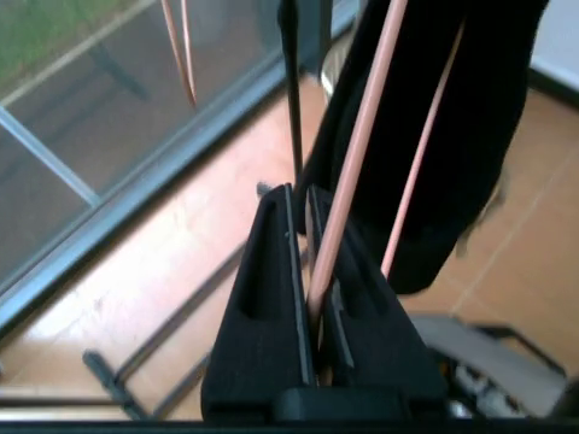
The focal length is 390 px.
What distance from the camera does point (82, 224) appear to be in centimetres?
126.6

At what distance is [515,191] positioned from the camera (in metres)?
1.328

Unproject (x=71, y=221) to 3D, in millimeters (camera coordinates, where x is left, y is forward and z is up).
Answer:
(709, 1242, -14)

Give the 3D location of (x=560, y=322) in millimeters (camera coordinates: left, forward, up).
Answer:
(-766, 1143, -300)

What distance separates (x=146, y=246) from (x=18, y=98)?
576 millimetres

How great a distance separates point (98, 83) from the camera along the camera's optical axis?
1021 mm

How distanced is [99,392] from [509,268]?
4.137 ft

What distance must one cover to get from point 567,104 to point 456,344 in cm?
108.1

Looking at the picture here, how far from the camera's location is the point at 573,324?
3.731ft

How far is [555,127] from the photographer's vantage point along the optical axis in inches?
56.09

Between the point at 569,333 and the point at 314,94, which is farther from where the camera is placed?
the point at 314,94

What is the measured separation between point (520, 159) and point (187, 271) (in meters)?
1.184

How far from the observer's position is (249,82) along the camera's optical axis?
151.3cm

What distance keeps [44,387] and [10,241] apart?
437mm

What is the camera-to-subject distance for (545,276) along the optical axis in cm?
120.3

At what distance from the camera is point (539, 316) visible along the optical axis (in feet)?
3.784

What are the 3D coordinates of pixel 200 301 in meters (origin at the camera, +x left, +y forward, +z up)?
(0.275, 1.202, -0.263)

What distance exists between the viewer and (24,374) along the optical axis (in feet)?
3.672

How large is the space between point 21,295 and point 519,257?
60.46 inches

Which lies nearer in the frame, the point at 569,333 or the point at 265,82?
the point at 569,333
